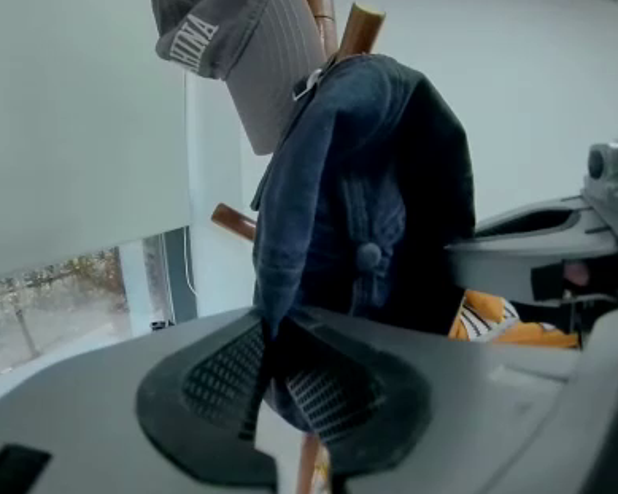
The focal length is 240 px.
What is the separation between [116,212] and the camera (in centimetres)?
49.5

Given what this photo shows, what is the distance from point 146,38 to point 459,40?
200.1 centimetres

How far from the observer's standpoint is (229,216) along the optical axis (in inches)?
7.15

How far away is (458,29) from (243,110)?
2.112 m

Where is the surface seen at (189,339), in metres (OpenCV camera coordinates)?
(-0.040, 0.034, 0.078)

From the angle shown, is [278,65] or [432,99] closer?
[432,99]

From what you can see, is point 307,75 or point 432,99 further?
point 307,75

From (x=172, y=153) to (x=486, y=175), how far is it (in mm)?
1905

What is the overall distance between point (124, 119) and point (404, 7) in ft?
6.695

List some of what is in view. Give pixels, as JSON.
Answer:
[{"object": "denim cap", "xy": [369, 178]}]

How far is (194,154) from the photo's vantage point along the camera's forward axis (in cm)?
75.6

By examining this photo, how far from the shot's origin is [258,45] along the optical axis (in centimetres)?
12.4

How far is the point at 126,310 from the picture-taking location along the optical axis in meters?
0.977

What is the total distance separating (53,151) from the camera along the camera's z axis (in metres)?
0.300

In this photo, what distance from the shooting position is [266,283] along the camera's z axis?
0.314 ft

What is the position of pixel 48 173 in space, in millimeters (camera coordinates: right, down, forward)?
(-529, -117, 303)

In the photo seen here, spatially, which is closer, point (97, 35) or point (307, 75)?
point (307, 75)

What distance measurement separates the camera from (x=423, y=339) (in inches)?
3.26
